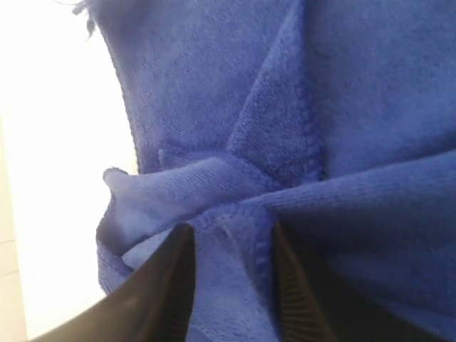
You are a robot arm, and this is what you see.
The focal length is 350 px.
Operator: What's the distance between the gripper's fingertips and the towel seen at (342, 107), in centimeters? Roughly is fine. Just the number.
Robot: 6
